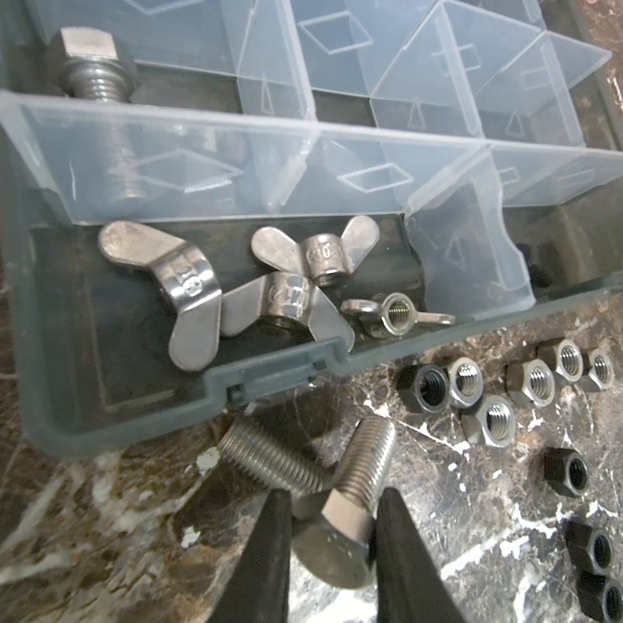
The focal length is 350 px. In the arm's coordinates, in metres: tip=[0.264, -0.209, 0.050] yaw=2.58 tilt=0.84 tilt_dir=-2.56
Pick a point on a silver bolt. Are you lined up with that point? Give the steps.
Silver bolt: at (248, 446)
Where the gripper would land if lowered straight down: (330, 513)
Offset right in the image ≈ -0.014 m
Offset up in the image ≈ 0.013 m
Image right, in the arm's axes = (cos(yaw), sin(yaw)) = (cos(2.58), sin(2.58)) = (-0.846, 0.533)
Image up, in the arm's axes = (-sin(yaw), cos(yaw)) = (-0.533, -0.846)
Move = offset right * image right + offset up * image up = -0.014 * (-0.846, 0.533) + 0.013 * (-0.533, -0.846) = (0.005, -0.018) m
New position = tip + move = (0.264, -0.209) + (0.005, -0.018) = (0.269, -0.227) m
Length of the move = sqrt(0.005^2 + (-0.018)^2) = 0.019 m
Lined up (within 0.02 m)? 0.019 < 0.02, so yes
